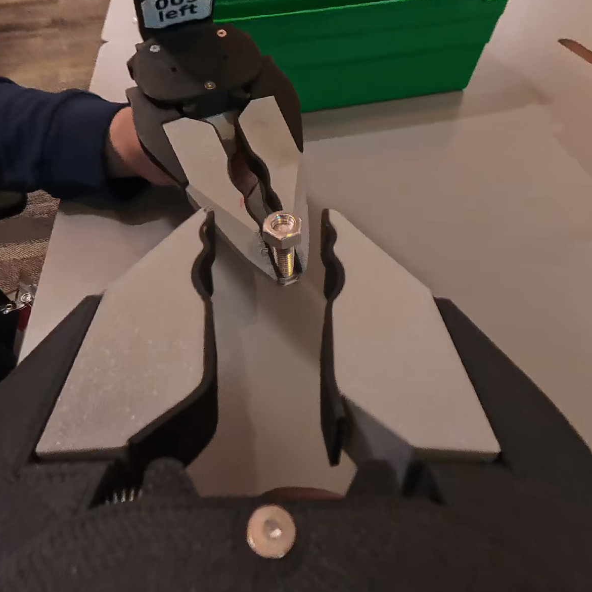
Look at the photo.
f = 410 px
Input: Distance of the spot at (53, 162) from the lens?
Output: Approx. 301 mm
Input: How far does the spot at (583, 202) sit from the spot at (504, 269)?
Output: Approx. 108 mm
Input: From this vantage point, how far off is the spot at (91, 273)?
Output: Approx. 288 mm
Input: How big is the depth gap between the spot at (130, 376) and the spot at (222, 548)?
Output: Approx. 23 mm
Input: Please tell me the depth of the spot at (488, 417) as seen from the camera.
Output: Approx. 73 mm
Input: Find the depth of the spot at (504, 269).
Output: Approx. 295 mm
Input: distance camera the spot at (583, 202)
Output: Approx. 334 mm
